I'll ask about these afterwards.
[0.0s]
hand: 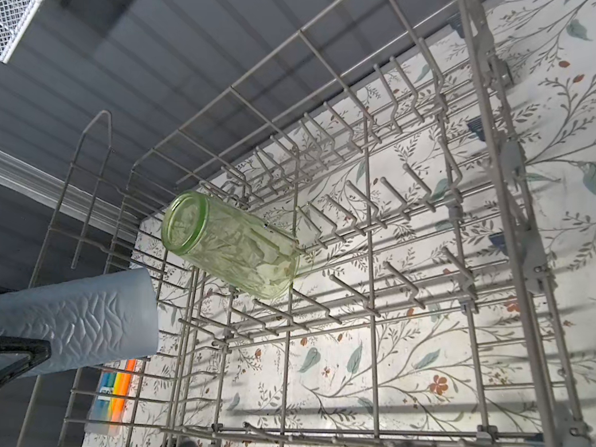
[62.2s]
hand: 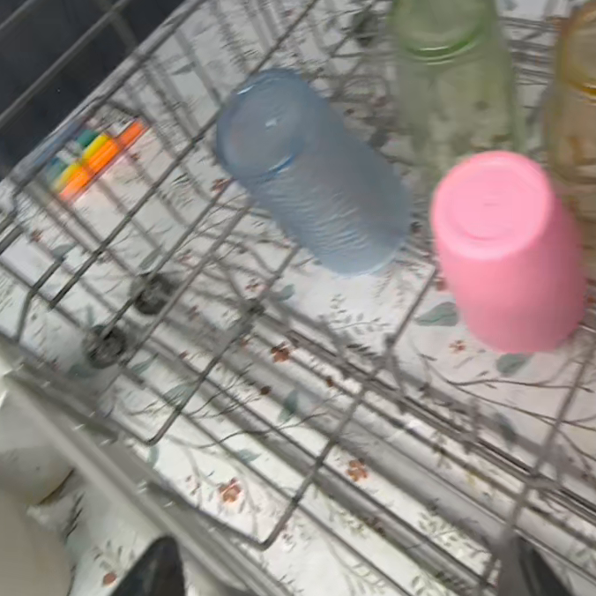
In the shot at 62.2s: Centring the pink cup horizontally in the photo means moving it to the left.
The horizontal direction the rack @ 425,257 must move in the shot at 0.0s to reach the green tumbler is left.
